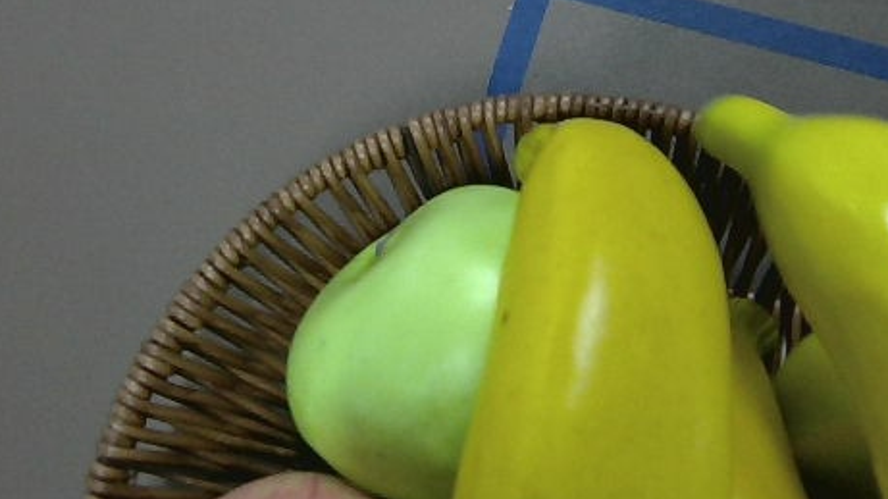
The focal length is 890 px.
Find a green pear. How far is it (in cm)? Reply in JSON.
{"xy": [391, 341], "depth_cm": 18.3}
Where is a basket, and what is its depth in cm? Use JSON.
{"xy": [199, 424], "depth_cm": 23.0}
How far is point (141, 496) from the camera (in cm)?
21.9
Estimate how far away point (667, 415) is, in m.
0.116
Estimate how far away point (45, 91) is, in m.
0.283
